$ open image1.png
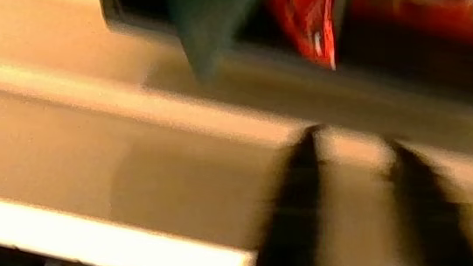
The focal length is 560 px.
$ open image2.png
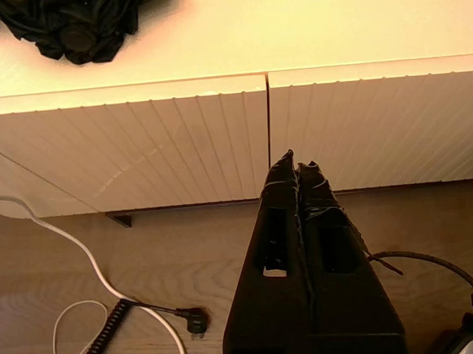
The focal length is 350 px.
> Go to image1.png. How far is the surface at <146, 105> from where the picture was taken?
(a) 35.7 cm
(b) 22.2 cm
b
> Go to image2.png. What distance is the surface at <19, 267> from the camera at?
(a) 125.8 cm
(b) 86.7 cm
a
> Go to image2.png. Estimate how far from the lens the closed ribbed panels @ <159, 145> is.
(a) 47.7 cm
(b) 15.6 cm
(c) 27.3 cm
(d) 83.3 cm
a
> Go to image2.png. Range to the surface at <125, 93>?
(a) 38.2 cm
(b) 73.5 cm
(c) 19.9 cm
a
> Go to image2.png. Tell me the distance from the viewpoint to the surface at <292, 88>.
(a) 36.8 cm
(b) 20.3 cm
a
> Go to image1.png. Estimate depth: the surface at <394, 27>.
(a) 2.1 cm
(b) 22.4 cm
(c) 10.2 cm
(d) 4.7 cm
b
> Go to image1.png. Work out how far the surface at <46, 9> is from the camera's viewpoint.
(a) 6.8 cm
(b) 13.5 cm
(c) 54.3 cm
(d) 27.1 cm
d
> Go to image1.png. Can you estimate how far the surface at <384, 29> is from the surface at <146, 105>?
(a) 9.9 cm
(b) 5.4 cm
a
